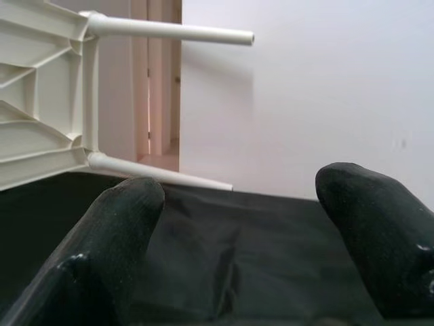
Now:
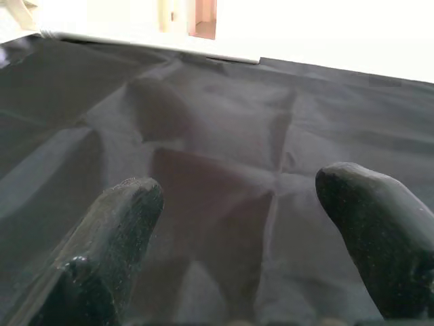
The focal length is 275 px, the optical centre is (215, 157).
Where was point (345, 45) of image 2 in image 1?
[283, 176]
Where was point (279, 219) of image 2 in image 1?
out of view
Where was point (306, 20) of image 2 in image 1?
[250, 157]
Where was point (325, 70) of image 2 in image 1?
[264, 201]
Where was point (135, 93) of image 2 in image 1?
hidden
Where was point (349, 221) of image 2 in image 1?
on the gripper
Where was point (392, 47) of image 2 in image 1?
hidden
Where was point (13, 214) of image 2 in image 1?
out of view
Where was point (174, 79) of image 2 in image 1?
hidden
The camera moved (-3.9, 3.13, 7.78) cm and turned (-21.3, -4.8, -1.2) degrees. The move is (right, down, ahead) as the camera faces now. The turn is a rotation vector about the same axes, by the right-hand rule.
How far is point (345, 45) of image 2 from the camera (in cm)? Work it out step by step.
Match in image 1: (283, 176)
Lens distortion: small
Without the rotation = (283, 176) rotated by (21.3, 4.8, 1.2) degrees = (313, 72)
Parallax in x = 313 − 345 = -32 px
Pixels from centre = 313 − 215 = 98 px
Depth = (focal length × move right − pixels from centre × move ahead) ÷ parallax = (275 × (-3.9) − 98 × 7.78) ÷ (-32) = (-1072.5 − 762.44) ÷ (-32) = -1834.94 ÷ (-32) = 57.3 cm
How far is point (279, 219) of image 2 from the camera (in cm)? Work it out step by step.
Match in image 1: out of view, so can't triangulate
Estimated depth ≈ 21.9 cm
